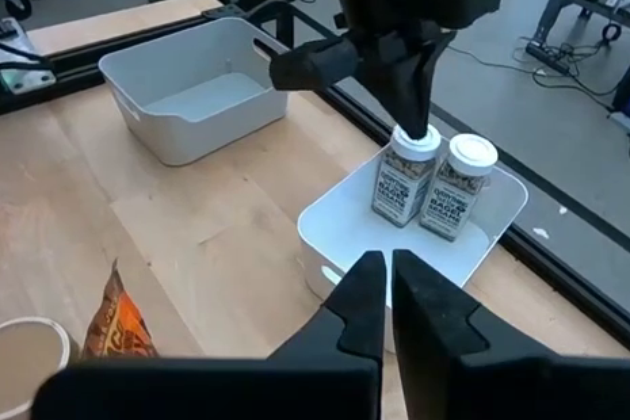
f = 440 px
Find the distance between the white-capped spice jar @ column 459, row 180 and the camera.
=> 0.405 m
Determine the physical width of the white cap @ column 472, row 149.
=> 0.044 m
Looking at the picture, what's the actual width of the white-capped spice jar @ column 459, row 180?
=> 0.043 m
